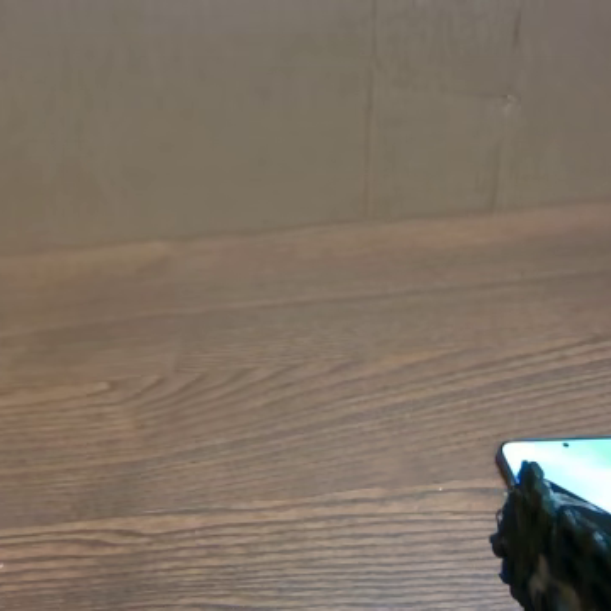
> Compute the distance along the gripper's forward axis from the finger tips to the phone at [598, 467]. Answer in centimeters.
15.2 cm.
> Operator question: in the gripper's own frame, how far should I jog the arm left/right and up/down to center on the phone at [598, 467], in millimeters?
185 mm to the right and 131 mm down.
